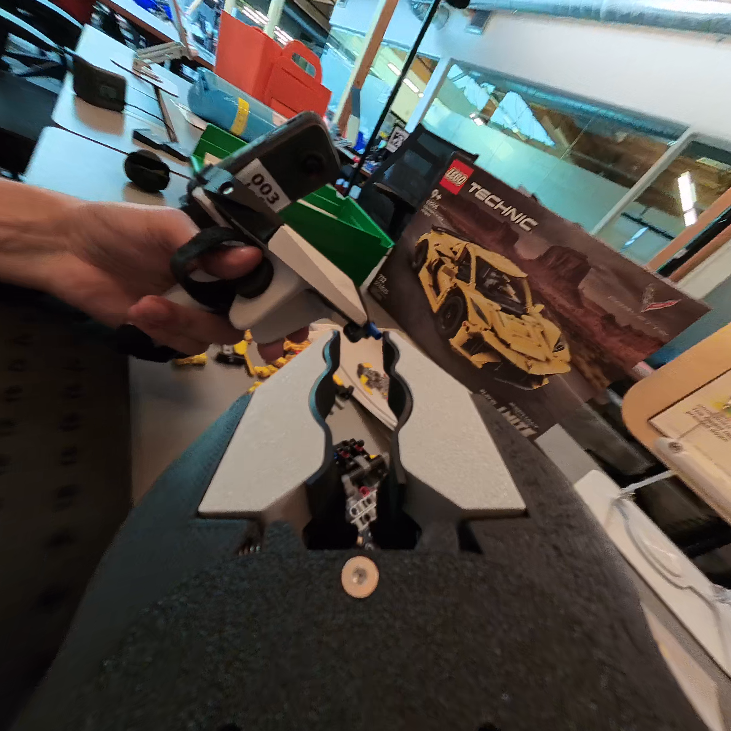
How far does pixel column 267, row 15 sit from the set box at column 514, row 300? Measure in cm. Round it. Just the number. Answer: 689
which is deeper pixel column 482, row 511 or the green bin at column 336, row 233 Answer: green bin at column 336, row 233
For this image, determine the depth of the set box at column 514, row 300. Measure in cm. Round it. Just the number. Answer: 44
